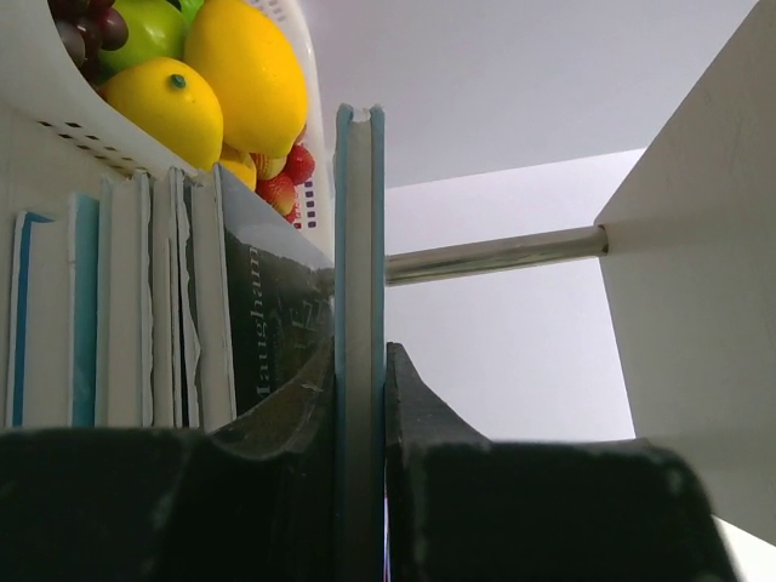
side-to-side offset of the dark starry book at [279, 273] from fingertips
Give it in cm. Approximately 3.9cm left.
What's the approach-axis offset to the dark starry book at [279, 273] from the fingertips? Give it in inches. Something like 2.0in.
